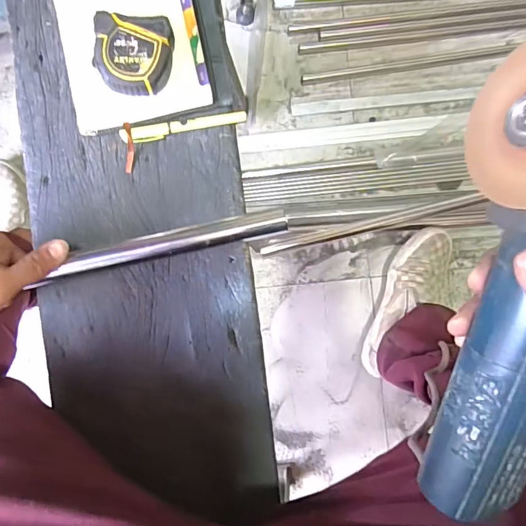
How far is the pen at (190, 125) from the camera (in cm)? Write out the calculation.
Edges: (120, 137), (246, 118)
Actual size across the line of sight ≈ 14.2 cm
Size in the image = √((246 - 120)² + (137 - 118)²) = 127 px
Focal length ≈ 440 px
Distance from the camera = focal length · actual size / size in the image = 440 · 14.2 / 127 = 49.2 cm
